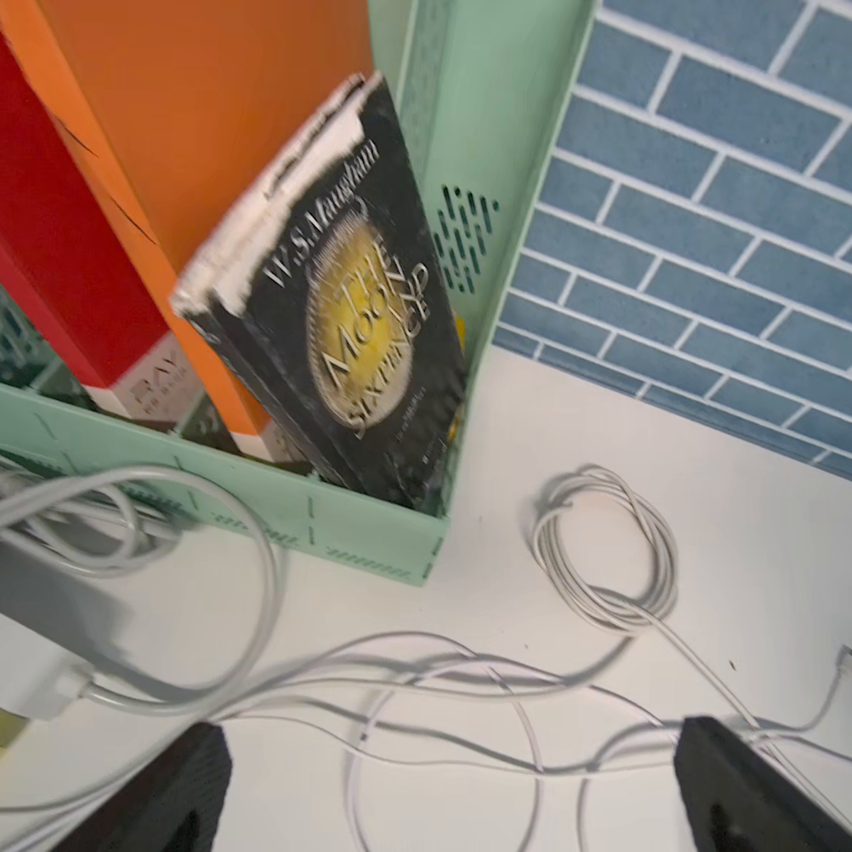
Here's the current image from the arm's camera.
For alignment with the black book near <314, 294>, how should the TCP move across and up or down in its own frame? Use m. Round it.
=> You'd move 0.07 meters to the left and 0.05 meters up.
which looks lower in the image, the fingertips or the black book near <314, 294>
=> The fingertips are lower in the image.
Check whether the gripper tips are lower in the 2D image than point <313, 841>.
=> No.
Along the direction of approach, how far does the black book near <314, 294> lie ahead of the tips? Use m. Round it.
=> That'd be 0.17 meters.
